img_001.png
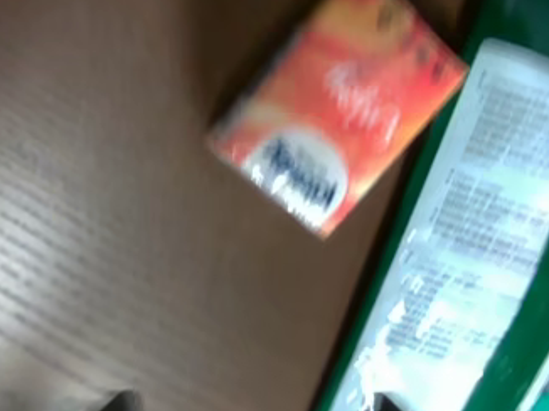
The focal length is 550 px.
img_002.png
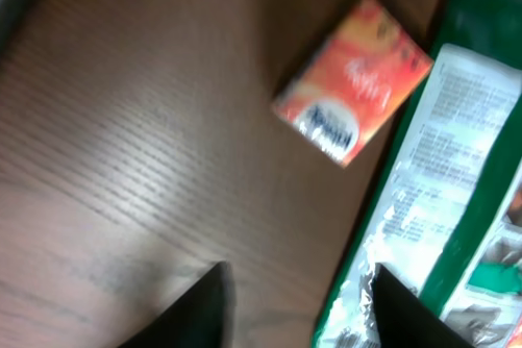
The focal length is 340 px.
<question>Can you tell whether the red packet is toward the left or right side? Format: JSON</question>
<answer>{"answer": "right"}</answer>
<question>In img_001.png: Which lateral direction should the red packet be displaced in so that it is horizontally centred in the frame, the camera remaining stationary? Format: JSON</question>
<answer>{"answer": "left"}</answer>
